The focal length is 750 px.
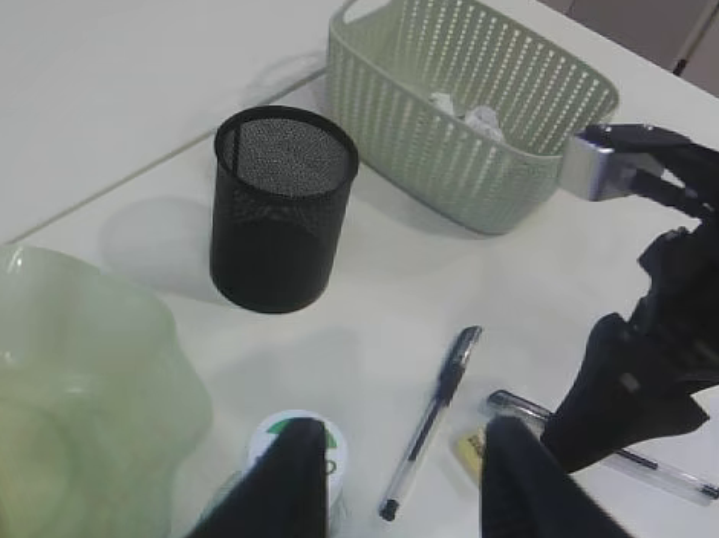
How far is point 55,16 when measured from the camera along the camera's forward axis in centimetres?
65.4

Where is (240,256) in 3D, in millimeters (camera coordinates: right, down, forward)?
(-71, -8, 456)

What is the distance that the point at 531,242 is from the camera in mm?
584

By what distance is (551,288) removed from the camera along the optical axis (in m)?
0.56

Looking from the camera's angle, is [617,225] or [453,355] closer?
[453,355]

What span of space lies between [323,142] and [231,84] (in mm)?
204

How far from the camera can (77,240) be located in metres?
0.50

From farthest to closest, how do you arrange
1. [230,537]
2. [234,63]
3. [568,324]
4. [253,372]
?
[234,63], [568,324], [253,372], [230,537]

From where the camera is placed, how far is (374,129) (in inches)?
22.37

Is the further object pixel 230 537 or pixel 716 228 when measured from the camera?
pixel 716 228

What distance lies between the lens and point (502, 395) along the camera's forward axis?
475mm

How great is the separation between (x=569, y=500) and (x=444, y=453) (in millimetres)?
365

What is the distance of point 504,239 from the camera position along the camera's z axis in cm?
58.0

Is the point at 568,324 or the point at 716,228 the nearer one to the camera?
the point at 716,228

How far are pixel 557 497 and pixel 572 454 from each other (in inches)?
11.40

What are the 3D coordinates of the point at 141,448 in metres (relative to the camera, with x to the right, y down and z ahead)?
(-0.112, 0.093, 0.394)

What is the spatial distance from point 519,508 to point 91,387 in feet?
1.23

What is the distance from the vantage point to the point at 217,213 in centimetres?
45.2

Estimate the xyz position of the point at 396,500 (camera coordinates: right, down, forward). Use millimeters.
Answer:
(21, 128, 415)

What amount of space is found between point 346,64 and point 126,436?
0.30 meters

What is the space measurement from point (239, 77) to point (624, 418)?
17.89 inches

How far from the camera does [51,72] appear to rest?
1.985 ft

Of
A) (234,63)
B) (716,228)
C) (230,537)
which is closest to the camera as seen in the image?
(230,537)
